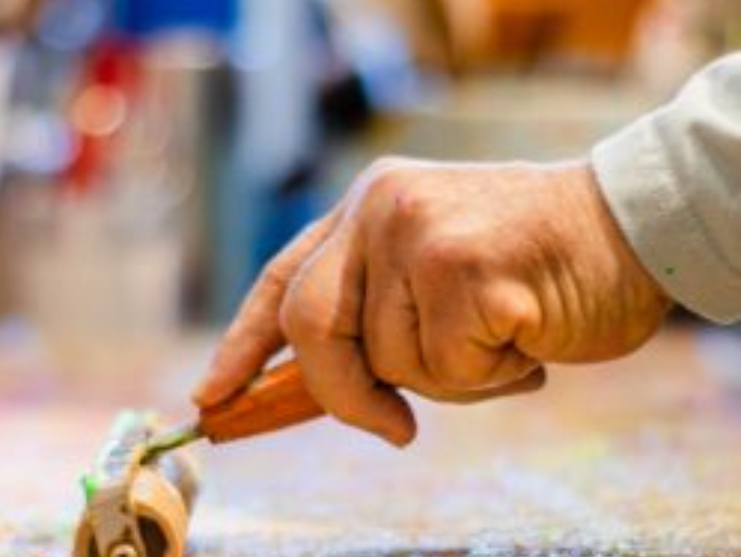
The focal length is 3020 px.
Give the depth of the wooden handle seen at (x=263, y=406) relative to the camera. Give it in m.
0.884 m

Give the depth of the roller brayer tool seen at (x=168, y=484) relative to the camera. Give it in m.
0.845 m

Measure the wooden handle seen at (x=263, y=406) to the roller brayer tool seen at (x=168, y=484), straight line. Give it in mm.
52 mm

